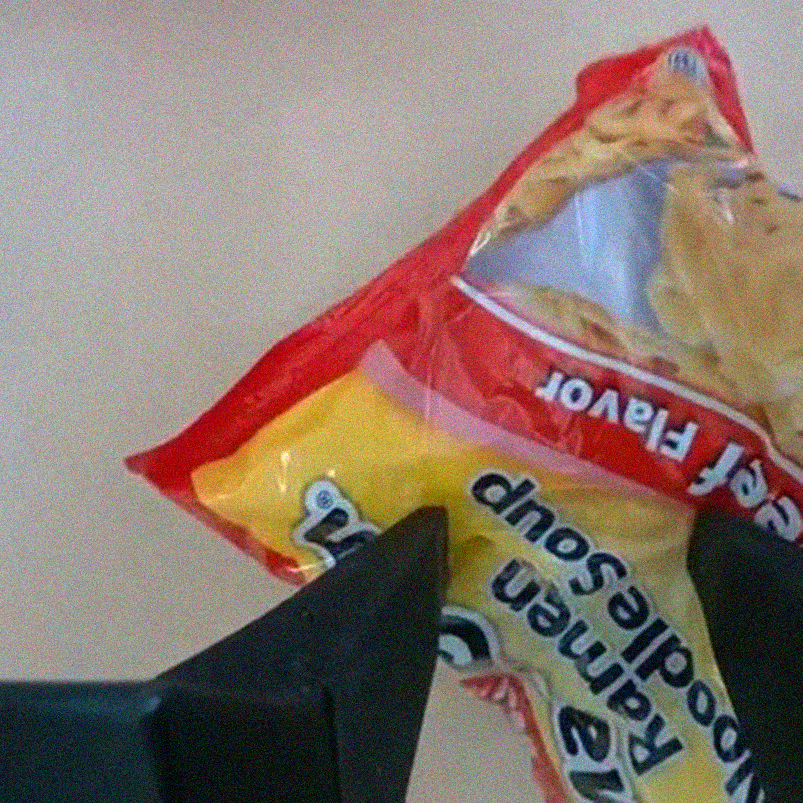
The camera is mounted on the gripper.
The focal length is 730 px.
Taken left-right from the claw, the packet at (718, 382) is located 0.020 m to the right.
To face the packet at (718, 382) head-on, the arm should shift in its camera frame up.
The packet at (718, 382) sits 0.100 m from the camera.
